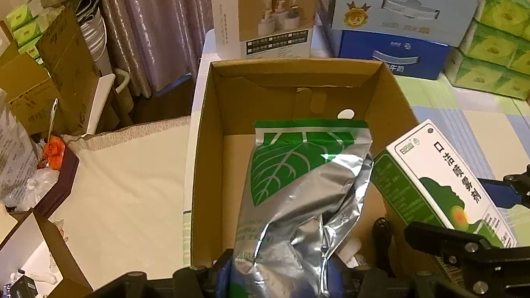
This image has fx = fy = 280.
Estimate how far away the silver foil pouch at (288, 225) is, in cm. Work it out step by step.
Real size ~ 5.2 cm
Edge pixels: (238, 217), (345, 236)
Apparent size = sqrt((345 - 238)**2 + (236 - 217)**2) = 109 px
Depth = focal length * real size / apparent size = 280 * 5.2 / 109 = 13.4 cm
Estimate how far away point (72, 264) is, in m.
0.52
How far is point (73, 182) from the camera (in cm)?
66.6
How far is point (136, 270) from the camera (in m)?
0.56
